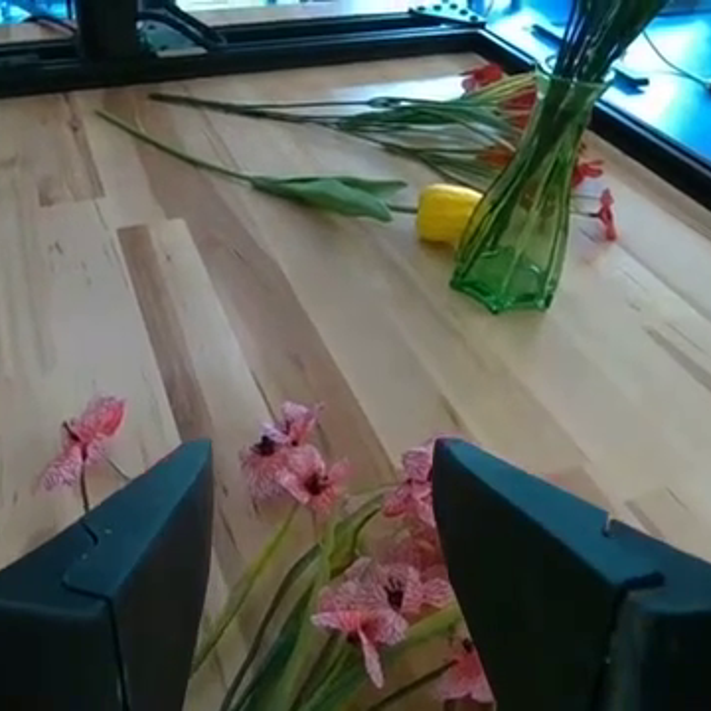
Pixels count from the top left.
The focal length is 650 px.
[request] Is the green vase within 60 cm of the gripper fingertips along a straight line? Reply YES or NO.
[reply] YES
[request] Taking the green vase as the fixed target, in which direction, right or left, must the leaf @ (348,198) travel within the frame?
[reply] Right
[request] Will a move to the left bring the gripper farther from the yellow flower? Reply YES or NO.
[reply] YES
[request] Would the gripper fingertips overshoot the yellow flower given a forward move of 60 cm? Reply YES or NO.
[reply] YES
